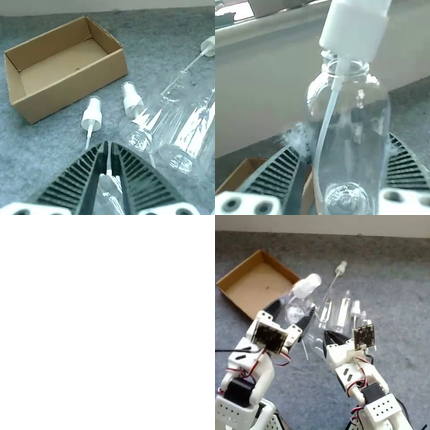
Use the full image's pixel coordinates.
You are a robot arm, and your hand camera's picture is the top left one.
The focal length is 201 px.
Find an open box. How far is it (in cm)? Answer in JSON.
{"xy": [69, 90], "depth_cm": 25.8}
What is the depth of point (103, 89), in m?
0.282
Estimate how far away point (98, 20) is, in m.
0.431
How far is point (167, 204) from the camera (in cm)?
7.9
